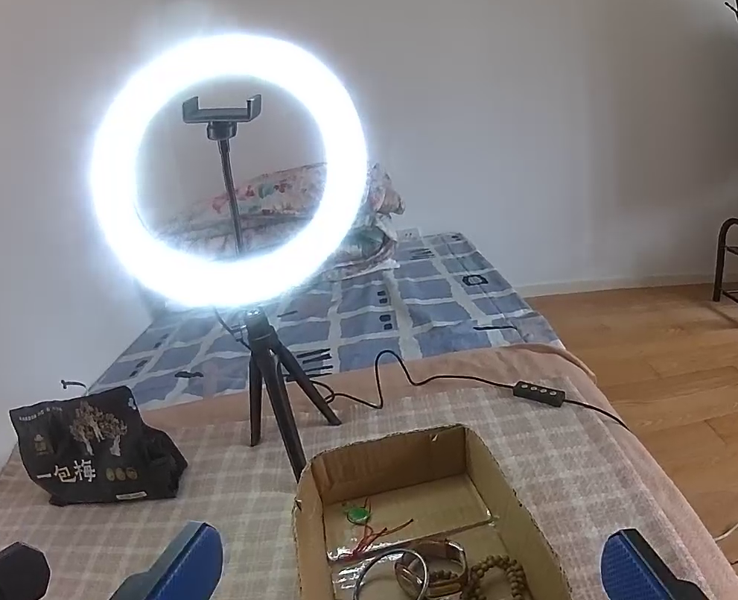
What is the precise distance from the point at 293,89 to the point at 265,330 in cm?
24.9

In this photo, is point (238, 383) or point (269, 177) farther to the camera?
point (269, 177)

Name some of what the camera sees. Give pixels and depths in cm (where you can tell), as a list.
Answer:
- wider bracelet (442,564)
- box (543,545): 27.3 cm

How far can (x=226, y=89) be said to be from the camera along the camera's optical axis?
0.383 meters

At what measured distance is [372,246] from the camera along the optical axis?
4.186 feet

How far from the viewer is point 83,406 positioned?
45.8 centimetres

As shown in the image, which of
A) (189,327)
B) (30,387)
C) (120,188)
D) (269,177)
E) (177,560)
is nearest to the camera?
(177,560)

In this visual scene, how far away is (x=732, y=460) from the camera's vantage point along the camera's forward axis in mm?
733

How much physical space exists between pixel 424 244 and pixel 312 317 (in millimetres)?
676

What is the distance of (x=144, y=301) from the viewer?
1271mm

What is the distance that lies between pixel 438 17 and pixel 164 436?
5.361 feet

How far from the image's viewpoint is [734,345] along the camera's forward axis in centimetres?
119.3

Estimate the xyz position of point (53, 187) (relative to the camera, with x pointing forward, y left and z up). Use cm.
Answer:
(87.6, 73.8, 30.4)

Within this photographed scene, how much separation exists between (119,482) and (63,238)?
27.97 inches

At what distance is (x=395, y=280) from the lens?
1.208m

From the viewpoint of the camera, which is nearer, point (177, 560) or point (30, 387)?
point (177, 560)

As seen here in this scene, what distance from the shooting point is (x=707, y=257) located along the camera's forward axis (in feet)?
5.658

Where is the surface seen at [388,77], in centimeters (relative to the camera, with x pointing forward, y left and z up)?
(155.6, -5.4, 82.8)
